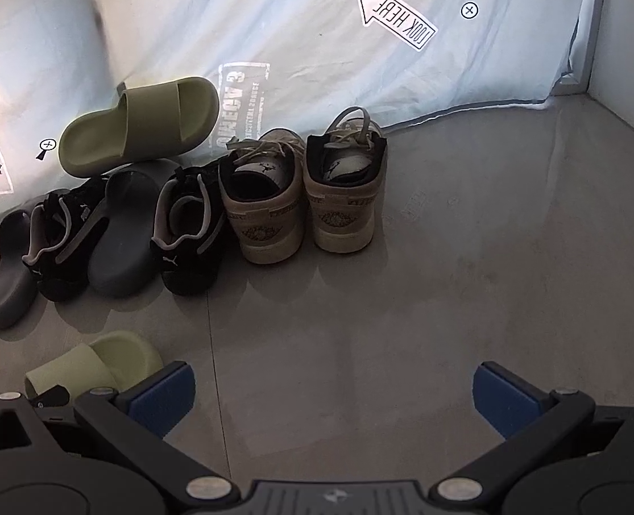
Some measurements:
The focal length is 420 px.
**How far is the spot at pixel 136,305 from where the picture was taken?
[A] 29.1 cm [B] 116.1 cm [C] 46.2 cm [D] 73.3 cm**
C

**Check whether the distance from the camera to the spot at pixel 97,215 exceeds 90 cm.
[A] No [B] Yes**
A

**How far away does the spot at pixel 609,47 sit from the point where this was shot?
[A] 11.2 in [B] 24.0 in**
B

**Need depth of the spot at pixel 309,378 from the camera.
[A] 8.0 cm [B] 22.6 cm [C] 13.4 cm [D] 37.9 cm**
D

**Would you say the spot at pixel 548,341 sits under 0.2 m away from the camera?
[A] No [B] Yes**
A

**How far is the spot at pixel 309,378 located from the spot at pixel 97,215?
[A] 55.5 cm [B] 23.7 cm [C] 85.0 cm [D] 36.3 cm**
D

